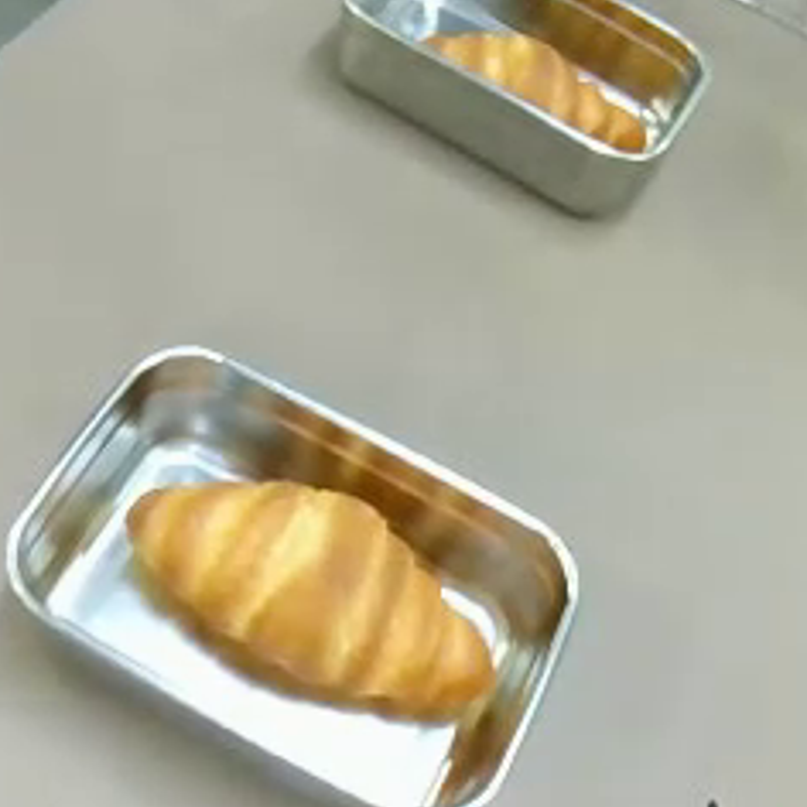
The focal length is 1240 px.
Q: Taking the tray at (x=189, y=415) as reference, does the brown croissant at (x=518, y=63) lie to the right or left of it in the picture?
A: Right.
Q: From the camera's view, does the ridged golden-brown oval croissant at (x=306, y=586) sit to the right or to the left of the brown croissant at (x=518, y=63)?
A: Left.
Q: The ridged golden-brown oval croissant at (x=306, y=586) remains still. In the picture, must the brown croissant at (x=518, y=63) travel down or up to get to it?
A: Down.
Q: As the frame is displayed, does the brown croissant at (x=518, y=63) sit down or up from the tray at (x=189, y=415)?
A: Up.
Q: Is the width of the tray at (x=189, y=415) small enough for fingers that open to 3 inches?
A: No.
